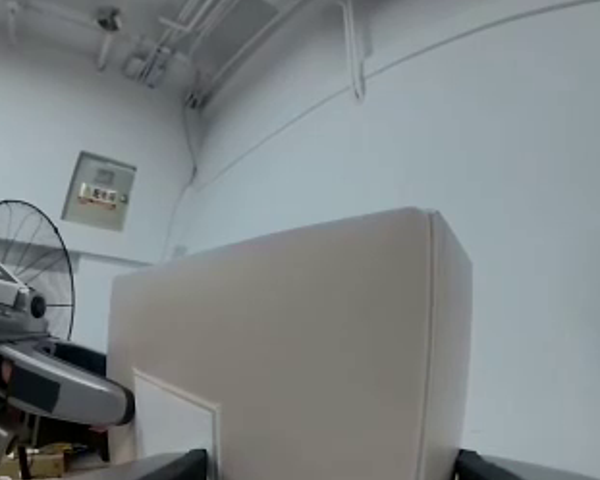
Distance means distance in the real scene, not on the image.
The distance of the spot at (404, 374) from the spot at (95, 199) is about 256 cm.
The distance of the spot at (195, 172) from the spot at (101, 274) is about 109 cm.
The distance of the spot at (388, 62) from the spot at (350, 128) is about 34 cm.
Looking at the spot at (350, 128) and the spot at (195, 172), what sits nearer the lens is the spot at (350, 128).
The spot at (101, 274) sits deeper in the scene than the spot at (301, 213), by 70 cm.
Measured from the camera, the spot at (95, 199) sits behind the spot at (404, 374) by 199 cm.
